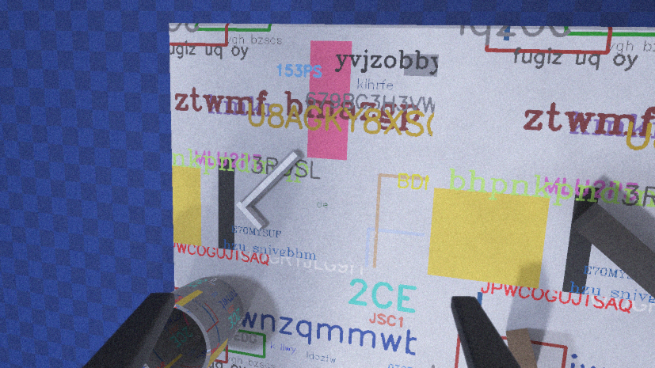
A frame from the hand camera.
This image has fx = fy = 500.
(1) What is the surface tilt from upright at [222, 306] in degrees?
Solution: 4
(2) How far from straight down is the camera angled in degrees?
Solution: 18
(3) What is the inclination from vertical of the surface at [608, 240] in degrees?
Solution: 90
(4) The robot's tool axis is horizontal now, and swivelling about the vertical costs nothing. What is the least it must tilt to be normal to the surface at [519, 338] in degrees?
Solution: 0
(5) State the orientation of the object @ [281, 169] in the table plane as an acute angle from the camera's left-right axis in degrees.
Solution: 44
